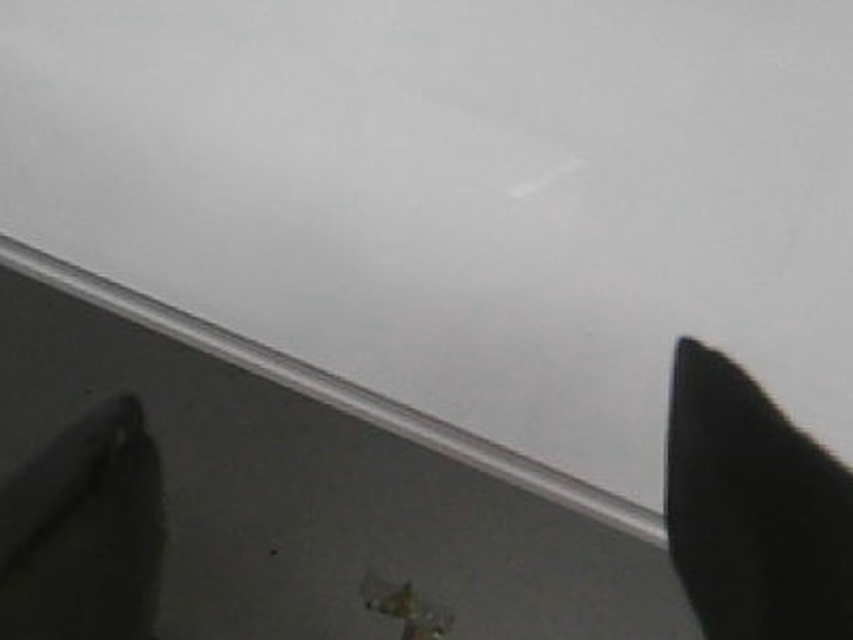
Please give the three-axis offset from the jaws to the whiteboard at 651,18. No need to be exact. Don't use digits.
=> Right: seven centimetres, up: zero centimetres, forward: twenty-two centimetres
